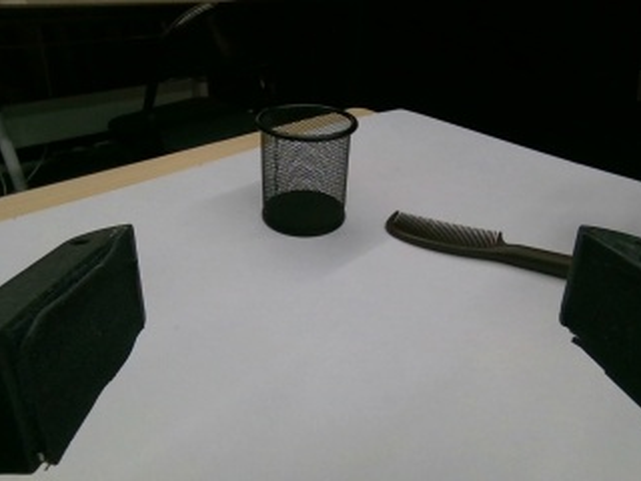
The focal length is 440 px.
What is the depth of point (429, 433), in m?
0.246
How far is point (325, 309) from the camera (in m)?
0.327
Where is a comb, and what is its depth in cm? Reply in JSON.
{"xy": [455, 239], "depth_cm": 40.3}
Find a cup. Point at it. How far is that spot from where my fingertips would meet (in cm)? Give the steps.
Where the fingertips would meet: at (362, 248), depth ≈ 11.2 cm
Cup: at (317, 165), depth ≈ 36.9 cm
Forward = object depth - fingertip depth = 36.9 - 11.2 = 25.7 cm
Right of the fingertips ≈ -1.6 cm
Down from the fingertips ≈ -6.6 cm
Straight-line distance = √(forward² + right² + down²) = √(25.7² + (-1.6)² + (-6.6)²) = 26.6 cm
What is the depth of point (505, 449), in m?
0.239
